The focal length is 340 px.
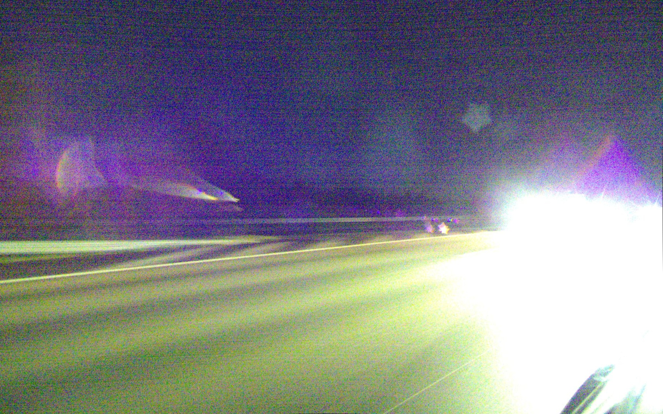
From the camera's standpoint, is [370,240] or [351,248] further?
[370,240]

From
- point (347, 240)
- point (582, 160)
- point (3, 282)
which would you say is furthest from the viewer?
point (582, 160)

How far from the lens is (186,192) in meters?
25.1

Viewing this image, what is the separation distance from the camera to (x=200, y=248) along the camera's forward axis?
11995 mm

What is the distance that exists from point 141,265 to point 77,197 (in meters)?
17.2

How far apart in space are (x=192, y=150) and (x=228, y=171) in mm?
2885

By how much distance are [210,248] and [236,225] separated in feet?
40.1

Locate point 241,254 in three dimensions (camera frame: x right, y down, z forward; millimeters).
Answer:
(-2664, 1534, 10719)

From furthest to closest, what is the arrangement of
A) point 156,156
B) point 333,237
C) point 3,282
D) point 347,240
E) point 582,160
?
point 582,160, point 156,156, point 333,237, point 347,240, point 3,282

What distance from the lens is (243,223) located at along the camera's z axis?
22.7 m

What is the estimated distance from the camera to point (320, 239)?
15.4m

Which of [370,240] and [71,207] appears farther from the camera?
[71,207]

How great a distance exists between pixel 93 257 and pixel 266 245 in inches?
213

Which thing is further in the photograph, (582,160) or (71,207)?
(582,160)

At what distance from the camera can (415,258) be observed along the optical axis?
31.8 feet

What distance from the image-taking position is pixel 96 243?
10847 millimetres

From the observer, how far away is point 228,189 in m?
25.7

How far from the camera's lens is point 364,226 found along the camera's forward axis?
2673 cm

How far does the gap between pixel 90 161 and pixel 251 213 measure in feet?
38.2

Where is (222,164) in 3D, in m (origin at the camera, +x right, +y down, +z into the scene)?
(-8.54, -3.02, 27.90)

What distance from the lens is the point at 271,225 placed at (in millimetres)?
25129

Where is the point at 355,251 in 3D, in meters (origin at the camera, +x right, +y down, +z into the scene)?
(0.93, 1.55, 11.31)

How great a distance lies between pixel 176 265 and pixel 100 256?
3.41 meters
